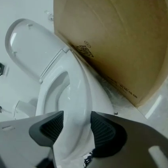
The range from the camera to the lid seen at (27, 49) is 305 millimetres.
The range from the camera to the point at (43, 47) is 339 millimetres.
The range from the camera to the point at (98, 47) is 177 millimetres.
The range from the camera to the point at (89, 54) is 287 millimetres.
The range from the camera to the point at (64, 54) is 370 millimetres.
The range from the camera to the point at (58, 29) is 251 millimetres.
